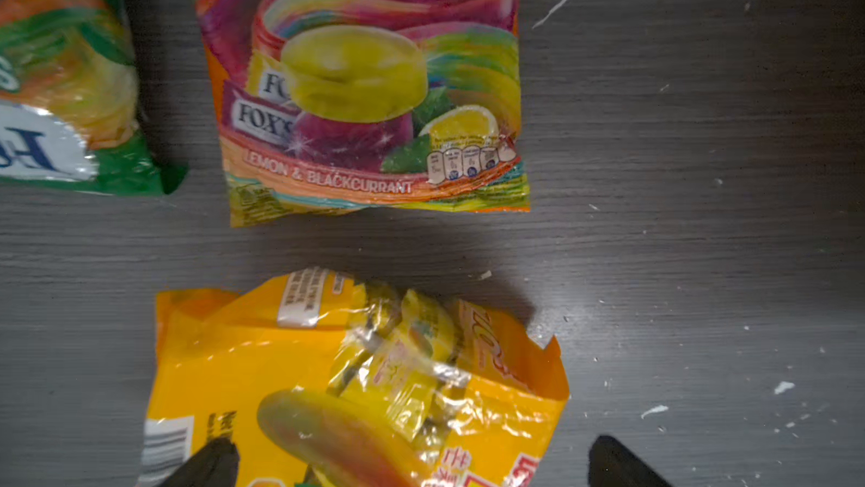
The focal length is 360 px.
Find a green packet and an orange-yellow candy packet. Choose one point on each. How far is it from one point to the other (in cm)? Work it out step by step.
Green packet: pixel (5, 78), depth: about 12.5 cm
Orange-yellow candy packet: pixel (386, 403), depth: about 13.6 cm
Offset in the image plane: about 17.0 cm
Depth offset = 13.6 - 12.5 = 1.1 cm
Distance = sqrt(offset in the image plane^2 + depth offset^2) = sqrt(17.0^2 + 1.1^2) = 17.0 cm
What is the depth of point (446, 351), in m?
0.137
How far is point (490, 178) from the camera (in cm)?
15.5
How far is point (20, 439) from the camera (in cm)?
21.5
